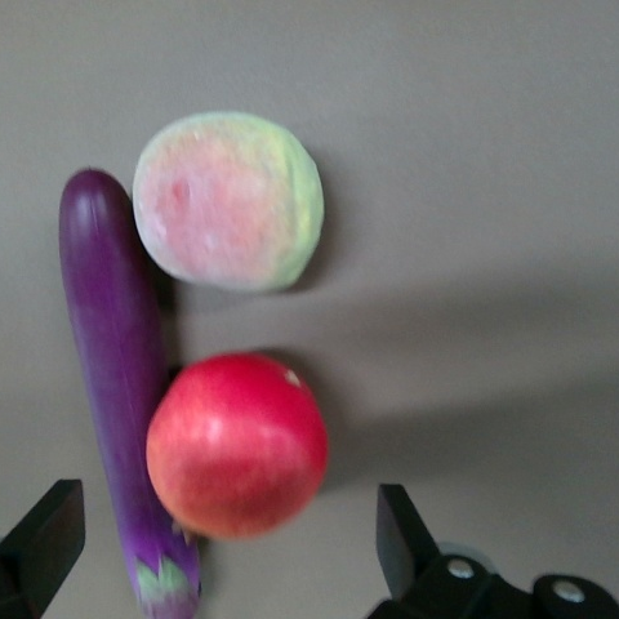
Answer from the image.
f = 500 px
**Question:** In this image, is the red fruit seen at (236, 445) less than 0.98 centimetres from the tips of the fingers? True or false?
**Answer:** false

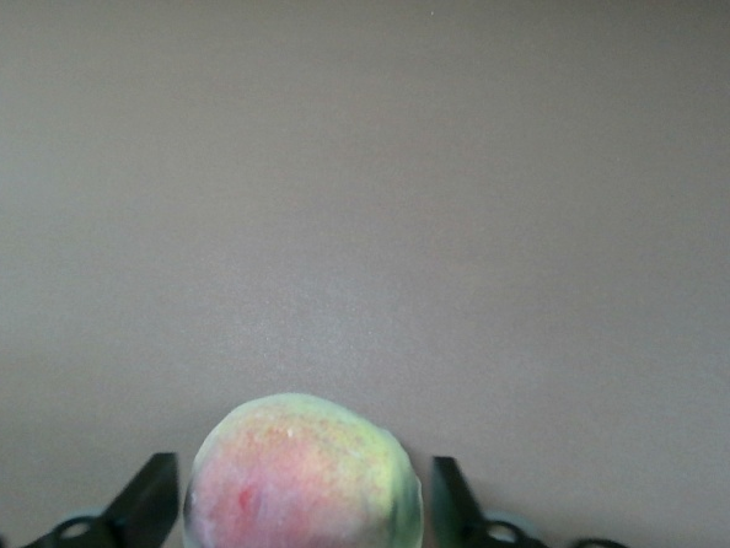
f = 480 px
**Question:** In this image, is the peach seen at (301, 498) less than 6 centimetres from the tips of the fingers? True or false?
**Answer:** true

